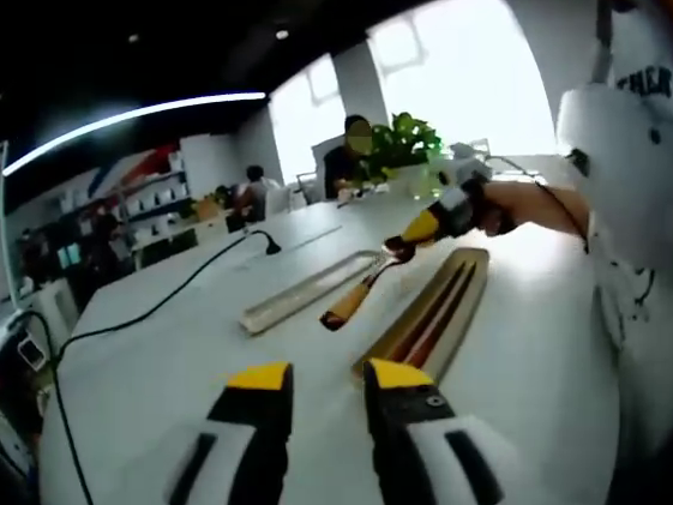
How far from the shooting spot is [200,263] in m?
0.63

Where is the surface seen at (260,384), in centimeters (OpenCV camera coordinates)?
(-2.9, 5.1, 8.4)

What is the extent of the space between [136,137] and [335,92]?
394.5 centimetres

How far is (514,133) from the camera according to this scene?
1.71m

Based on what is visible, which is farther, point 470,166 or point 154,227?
point 154,227

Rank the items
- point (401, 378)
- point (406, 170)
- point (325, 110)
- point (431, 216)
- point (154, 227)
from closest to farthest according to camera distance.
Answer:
point (401, 378) < point (431, 216) < point (406, 170) < point (154, 227) < point (325, 110)

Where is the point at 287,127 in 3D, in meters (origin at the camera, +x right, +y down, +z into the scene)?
(-0.837, -2.145, 3.880)

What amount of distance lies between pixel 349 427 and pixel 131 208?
16.995 ft

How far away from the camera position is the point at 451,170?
321 mm

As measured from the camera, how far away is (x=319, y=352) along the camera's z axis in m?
0.21

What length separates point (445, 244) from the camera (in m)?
0.40

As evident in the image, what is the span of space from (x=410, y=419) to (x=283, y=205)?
9.741ft

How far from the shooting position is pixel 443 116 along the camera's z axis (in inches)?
84.87

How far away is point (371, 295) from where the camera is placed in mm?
291

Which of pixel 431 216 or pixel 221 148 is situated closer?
pixel 431 216

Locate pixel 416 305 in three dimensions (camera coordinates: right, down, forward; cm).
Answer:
(7.5, 4.9, 22.3)

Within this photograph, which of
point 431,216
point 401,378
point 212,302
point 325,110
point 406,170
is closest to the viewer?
point 401,378

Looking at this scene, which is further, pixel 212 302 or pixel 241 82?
pixel 241 82

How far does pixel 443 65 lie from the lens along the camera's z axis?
73.49 inches

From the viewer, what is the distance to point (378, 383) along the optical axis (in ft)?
0.28

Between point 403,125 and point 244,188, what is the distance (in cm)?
239.3

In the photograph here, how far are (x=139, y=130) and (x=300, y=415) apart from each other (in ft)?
17.81

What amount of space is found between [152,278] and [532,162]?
271.8cm
